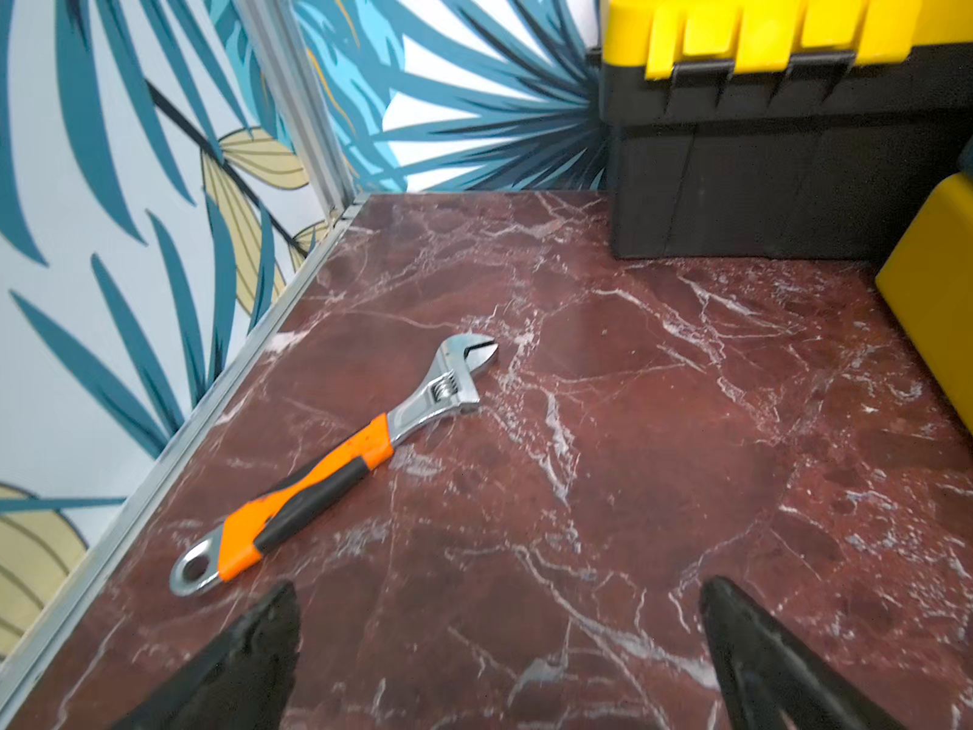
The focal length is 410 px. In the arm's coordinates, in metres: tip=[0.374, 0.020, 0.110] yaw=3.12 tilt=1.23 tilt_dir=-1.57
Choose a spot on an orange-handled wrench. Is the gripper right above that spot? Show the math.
Orange-handled wrench: at (333, 461)
Going straight down, the gripper lands at: (514, 675)
Error right in the image ≈ -0.097 m
Error up in the image ≈ 0.090 m
Image right, in the arm's axes = (cos(yaw), sin(yaw)) = (cos(3.12), sin(3.12)) = (-1.000, 0.022)
Image up, in the arm's axes = (-sin(yaw), cos(yaw)) = (-0.022, -1.000)
Move = error right × image right + error up × image up = -0.097 × (-1.000, 0.022) + 0.090 × (-0.022, -1.000) = (0.095, -0.092) m
Goal = tip + move = (0.374, 0.020) + (0.095, -0.092) = (0.469, -0.072) m
Distance to move = √(0.095² + (-0.092)²) = 0.132 m
Lined up (within 0.02 m)? 0.132 ≥ 0.02, so no
